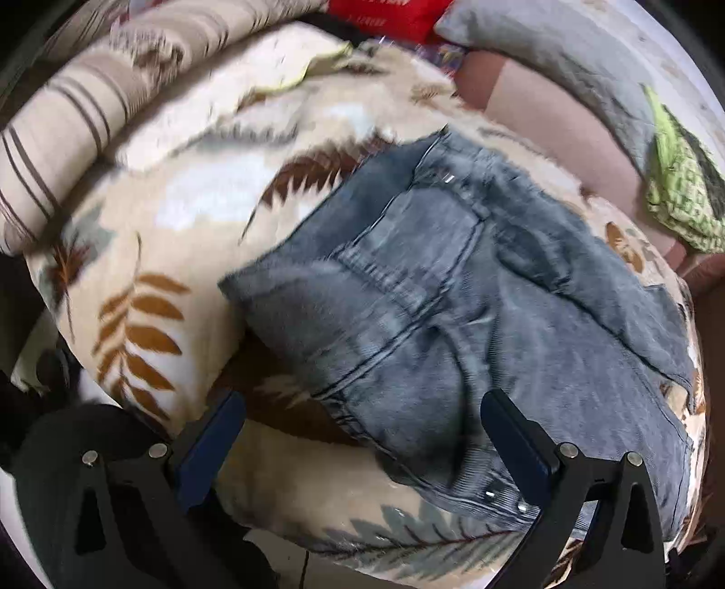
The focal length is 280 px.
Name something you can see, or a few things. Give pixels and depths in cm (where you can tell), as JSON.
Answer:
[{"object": "cream blanket", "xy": [189, 212], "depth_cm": 15.0}, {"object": "green knitted cloth", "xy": [679, 190]}, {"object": "striped cushion", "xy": [68, 131]}]

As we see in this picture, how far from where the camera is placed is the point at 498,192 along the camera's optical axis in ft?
0.640

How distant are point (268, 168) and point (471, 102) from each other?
545 mm

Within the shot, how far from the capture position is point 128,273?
12.6cm

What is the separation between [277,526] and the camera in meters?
0.096

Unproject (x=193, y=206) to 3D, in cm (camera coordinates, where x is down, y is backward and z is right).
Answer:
(-7.1, -15.3, -11.3)

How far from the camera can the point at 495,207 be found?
19.1cm

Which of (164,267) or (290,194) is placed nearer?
(164,267)

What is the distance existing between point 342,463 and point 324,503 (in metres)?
0.022

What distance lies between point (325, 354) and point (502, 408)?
7.3cm

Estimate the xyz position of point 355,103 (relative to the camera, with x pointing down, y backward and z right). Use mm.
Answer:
(-195, -208, -6)

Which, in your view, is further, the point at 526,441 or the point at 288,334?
the point at 288,334

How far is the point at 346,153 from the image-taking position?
20.2cm

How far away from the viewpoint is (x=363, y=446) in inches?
4.75

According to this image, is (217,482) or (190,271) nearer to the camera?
(217,482)

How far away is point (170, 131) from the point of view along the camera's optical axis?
186 mm

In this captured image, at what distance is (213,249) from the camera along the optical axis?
0.462ft

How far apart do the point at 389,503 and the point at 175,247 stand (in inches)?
7.19
